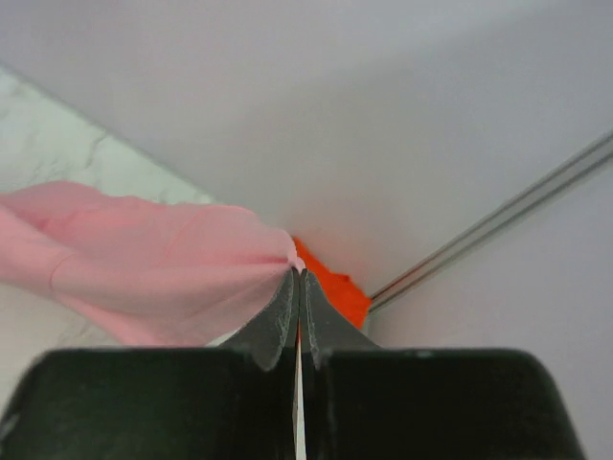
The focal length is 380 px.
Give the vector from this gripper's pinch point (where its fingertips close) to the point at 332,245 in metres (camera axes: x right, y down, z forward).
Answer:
(0.062, 0.011, 0.650)

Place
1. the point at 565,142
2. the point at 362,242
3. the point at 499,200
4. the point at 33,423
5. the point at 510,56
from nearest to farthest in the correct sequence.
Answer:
the point at 33,423 < the point at 510,56 < the point at 565,142 < the point at 499,200 < the point at 362,242

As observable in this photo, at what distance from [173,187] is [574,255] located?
0.684m

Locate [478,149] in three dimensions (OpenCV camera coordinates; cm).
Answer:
(26.8, -12.6, 57.4)

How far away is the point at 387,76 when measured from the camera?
1.773ft

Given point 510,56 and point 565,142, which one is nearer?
point 510,56

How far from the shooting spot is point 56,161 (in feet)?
2.165

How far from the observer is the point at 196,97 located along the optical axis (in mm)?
644

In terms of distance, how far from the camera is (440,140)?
0.582 metres

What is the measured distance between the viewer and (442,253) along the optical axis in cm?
71.3

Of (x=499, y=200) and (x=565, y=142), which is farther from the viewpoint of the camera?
(x=499, y=200)

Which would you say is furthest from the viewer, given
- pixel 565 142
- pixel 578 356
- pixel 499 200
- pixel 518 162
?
pixel 499 200

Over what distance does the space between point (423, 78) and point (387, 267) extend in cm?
40.2

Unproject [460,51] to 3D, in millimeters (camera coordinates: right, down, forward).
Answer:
(207, -239, 494)

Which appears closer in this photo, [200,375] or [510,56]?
[200,375]

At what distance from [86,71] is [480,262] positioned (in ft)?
2.517

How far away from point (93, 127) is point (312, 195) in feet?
1.499

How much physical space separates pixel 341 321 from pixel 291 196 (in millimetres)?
649

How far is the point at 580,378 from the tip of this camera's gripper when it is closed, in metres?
0.402

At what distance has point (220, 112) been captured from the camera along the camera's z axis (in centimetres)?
65.2

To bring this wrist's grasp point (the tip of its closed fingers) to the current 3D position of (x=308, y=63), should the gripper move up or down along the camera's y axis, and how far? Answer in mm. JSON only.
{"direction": "up", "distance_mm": 270}

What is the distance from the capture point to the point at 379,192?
2.221 feet

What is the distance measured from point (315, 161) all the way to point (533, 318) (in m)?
0.410

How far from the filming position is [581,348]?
0.404m

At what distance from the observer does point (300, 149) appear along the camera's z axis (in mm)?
660

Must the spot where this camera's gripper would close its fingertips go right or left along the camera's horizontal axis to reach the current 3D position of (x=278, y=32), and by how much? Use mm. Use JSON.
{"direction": "left", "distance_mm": 36}

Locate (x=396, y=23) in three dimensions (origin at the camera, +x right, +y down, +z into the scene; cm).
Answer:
(12.1, -27.6, 49.3)
